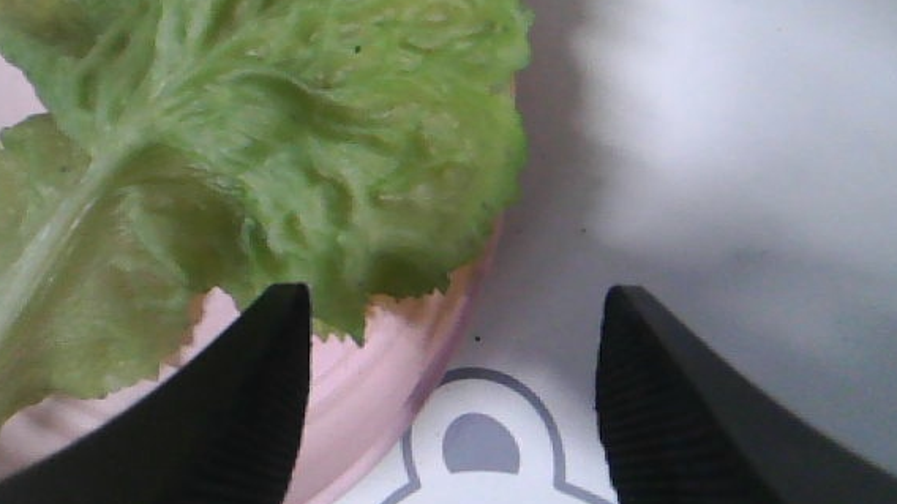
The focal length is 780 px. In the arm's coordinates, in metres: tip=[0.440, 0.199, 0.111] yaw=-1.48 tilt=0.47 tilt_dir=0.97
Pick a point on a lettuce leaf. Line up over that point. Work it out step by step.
Lettuce leaf: at (272, 41)
Going straight down, the gripper lands at: (541, 274)
Error right in the image: about -0.046 m
Error up in the image: about 0.047 m
Image right, in the arm's axes = (cos(yaw), sin(yaw)) = (cos(-1.48), sin(-1.48)) = (0.091, -0.996)
Image up, in the arm's axes = (-sin(yaw), cos(yaw)) = (0.996, 0.091)
Move = error right * image right + error up * image up = -0.046 * (0.091, -0.996) + 0.047 * (0.996, 0.091) = (0.043, 0.050) m
New position = tip + move = (0.440, 0.199) + (0.043, 0.050) = (0.483, 0.249) m
Length of the move = sqrt(0.043^2 + 0.050^2) = 0.066 m
Lined up already (within 0.02 m)? 0.066 >= 0.02, so no
